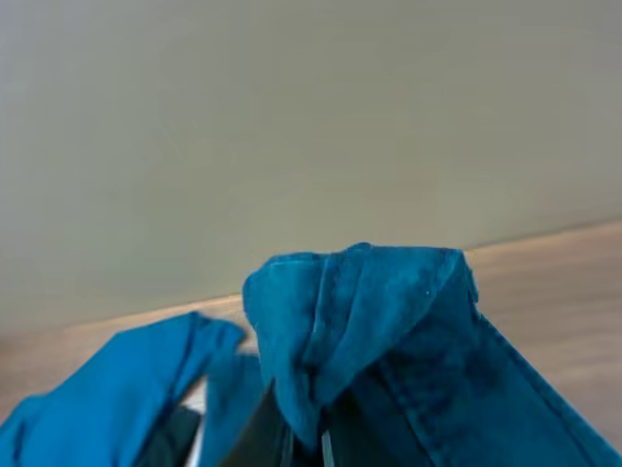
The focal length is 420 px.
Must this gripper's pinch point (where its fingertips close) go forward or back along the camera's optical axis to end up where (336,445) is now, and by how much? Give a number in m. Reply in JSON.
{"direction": "back", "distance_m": 0.036}

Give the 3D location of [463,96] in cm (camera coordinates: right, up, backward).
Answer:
(13.8, 12.4, -37.8)

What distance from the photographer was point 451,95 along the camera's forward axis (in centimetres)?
37.7

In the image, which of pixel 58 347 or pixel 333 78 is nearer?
pixel 333 78

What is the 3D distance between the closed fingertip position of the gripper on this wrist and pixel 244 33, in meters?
0.312

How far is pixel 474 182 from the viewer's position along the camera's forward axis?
0.453 metres

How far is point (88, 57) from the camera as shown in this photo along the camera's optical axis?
347 millimetres

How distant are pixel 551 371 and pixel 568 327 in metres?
0.054

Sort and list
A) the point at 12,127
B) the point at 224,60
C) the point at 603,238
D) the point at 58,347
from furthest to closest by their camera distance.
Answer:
the point at 58,347
the point at 603,238
the point at 12,127
the point at 224,60

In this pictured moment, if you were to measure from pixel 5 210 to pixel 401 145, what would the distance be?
1.449 feet

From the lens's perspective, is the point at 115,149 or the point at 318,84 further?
the point at 115,149

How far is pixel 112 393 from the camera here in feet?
1.605

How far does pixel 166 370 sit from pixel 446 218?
1.237ft

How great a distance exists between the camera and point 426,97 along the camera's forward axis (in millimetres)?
379

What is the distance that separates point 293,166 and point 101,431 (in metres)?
0.354

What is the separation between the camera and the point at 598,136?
41.2 centimetres

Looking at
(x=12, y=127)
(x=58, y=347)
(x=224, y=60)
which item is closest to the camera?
(x=224, y=60)

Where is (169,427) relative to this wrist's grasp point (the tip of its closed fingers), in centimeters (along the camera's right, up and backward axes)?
(-15.6, -17.9, -36.5)

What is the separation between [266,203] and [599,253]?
38.0 centimetres

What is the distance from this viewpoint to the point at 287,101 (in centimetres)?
38.0

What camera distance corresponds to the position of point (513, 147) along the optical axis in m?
0.419

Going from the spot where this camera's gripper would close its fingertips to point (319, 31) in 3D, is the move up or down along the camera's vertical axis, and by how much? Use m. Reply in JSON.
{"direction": "up", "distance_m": 0.195}

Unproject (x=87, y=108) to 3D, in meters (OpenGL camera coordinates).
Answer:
(-0.203, 0.114, -0.381)

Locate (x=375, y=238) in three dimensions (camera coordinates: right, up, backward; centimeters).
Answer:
(7.8, -0.5, -51.5)

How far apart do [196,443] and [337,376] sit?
445 mm

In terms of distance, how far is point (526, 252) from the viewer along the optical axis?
0.499m
